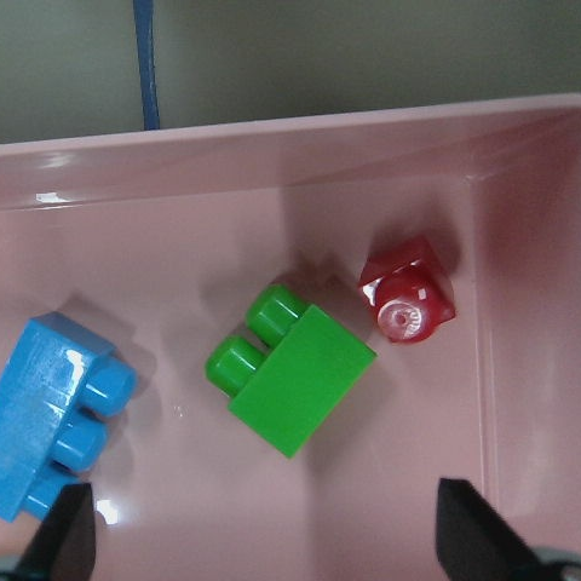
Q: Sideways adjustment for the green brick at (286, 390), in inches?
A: 0.7 in to the right, roughly.
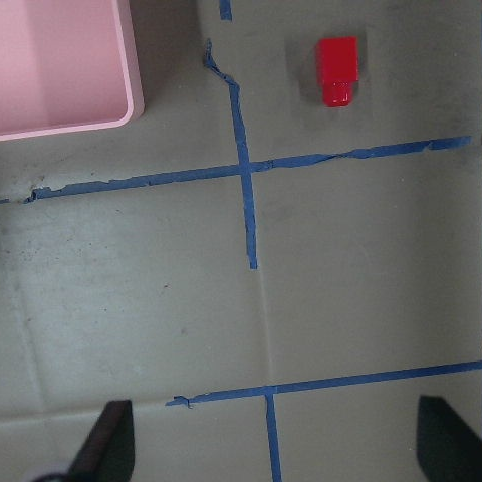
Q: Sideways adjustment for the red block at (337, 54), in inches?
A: 2.9 in to the right, roughly.
